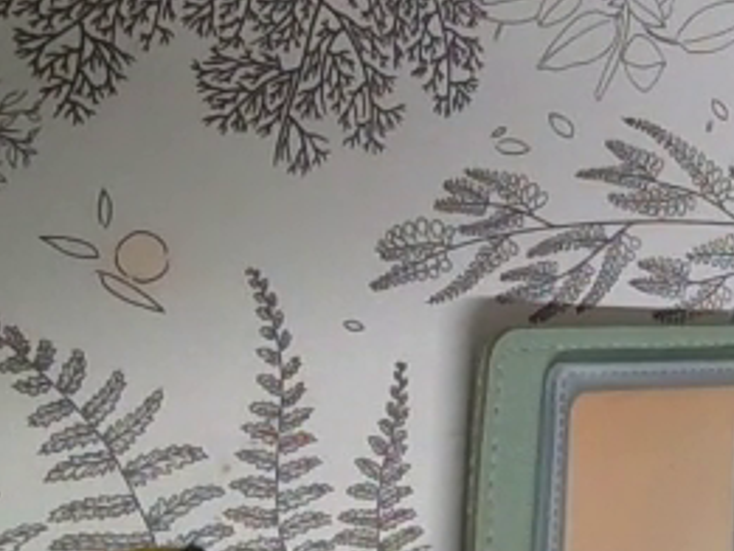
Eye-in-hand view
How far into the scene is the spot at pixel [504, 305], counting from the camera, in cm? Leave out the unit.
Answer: 18.1
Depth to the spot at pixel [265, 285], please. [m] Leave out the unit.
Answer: 0.166
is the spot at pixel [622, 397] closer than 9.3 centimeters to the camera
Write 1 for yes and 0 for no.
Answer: 0
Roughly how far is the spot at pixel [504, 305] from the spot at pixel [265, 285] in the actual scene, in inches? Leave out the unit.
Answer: 1.6
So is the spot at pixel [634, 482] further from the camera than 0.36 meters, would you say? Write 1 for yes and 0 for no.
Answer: 0
